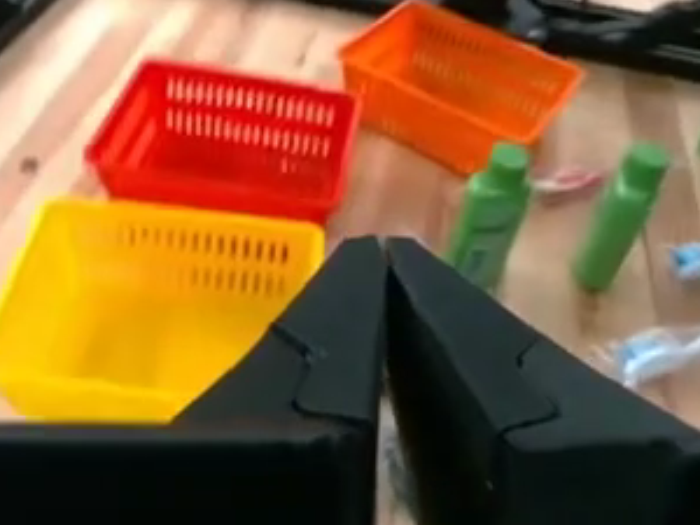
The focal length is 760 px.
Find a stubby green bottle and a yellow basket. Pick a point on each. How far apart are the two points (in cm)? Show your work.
Stubby green bottle: at (495, 204), depth ≈ 41.7 cm
Yellow basket: at (148, 295), depth ≈ 42.9 cm
Gap in the image plane ≈ 20.1 cm
Depth gap = 42.9 - 41.7 = 1.2 cm
Straight-line distance = sqrt(gap in the image plane^2 + depth gap^2) = sqrt(20.1^2 + 1.2^2) = 20.1 cm
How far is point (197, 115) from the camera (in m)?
0.53
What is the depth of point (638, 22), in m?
0.65
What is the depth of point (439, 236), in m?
0.49
